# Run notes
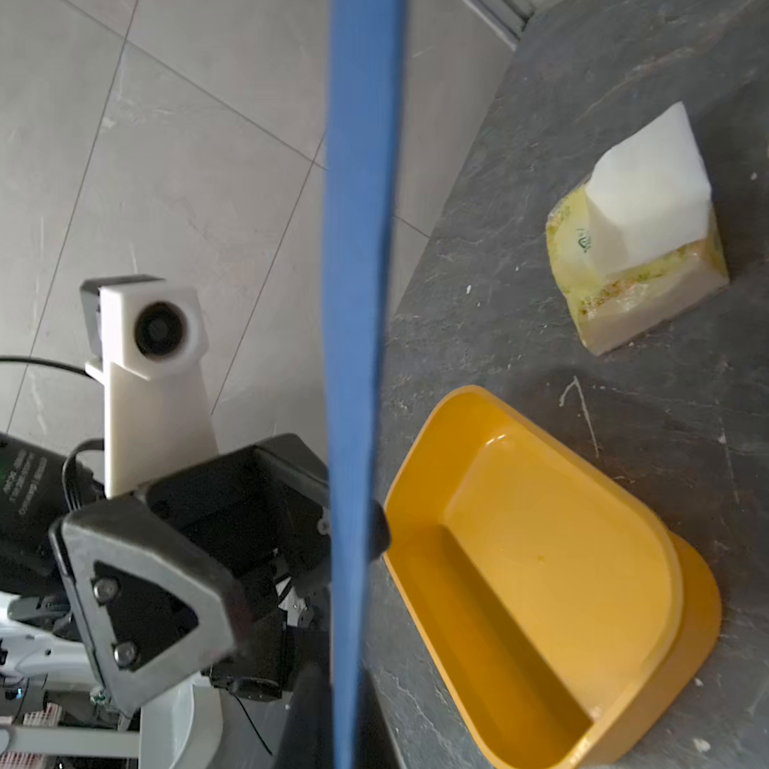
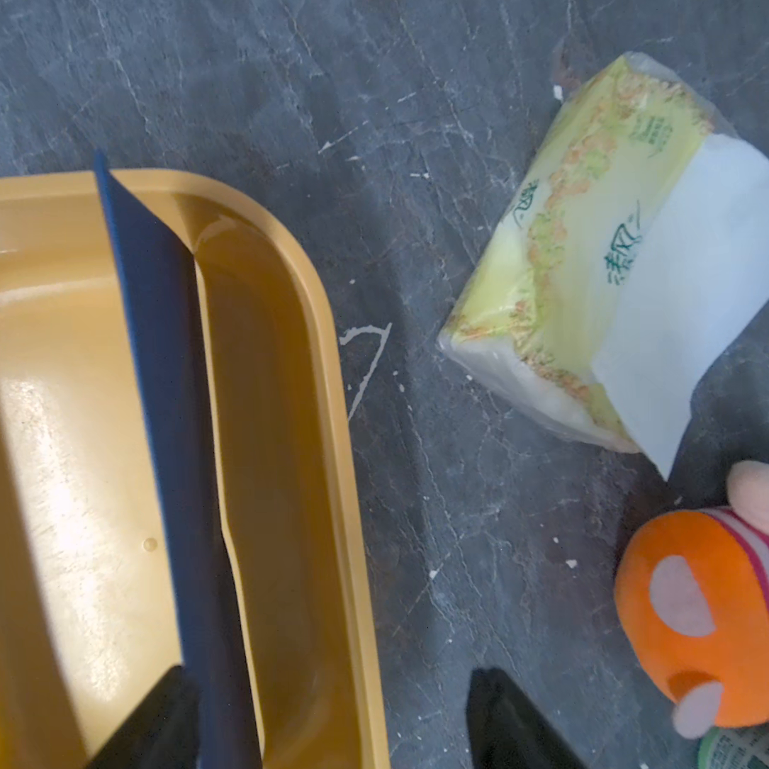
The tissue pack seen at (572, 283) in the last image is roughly 0.114 meters across.
